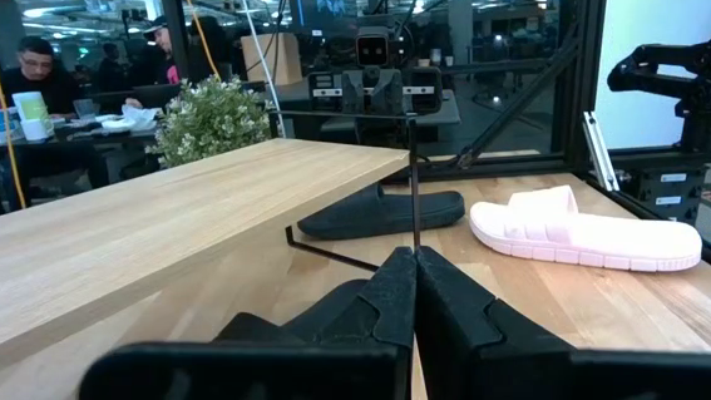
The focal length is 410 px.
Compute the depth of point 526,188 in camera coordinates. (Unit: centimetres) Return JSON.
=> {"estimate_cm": 77.4}
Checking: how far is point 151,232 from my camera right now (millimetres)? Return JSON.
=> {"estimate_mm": 265}
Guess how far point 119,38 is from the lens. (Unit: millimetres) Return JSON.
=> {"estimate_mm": 3075}
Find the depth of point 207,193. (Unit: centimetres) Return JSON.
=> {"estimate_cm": 32.7}
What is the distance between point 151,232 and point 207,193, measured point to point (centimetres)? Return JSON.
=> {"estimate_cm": 6.8}
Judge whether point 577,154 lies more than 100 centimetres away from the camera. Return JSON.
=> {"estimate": false}
